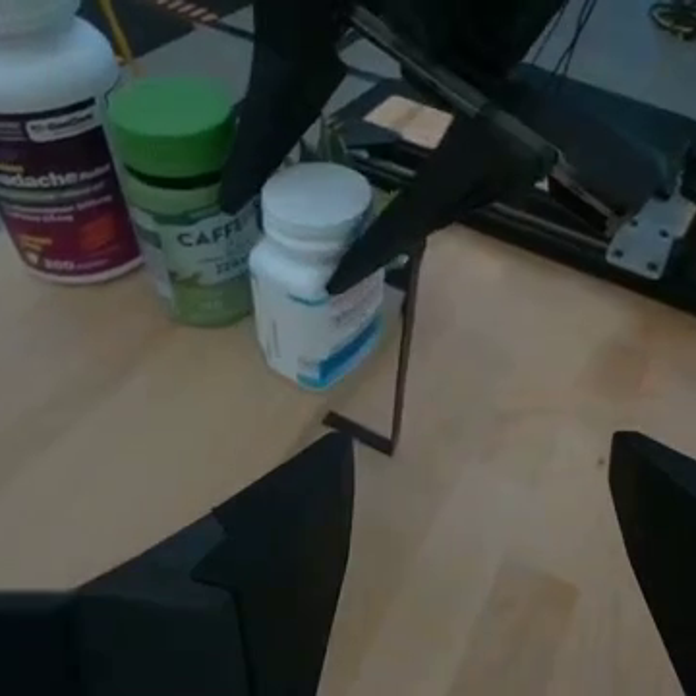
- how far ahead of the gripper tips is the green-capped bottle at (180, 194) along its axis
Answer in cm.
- 14.2 cm
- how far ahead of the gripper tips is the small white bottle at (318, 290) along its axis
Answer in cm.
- 13.3 cm
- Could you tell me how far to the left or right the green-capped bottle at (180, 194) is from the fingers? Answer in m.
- Left 0.103 m
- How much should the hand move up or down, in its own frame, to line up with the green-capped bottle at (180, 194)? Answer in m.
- Up 0.032 m
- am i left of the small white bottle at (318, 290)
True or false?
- False
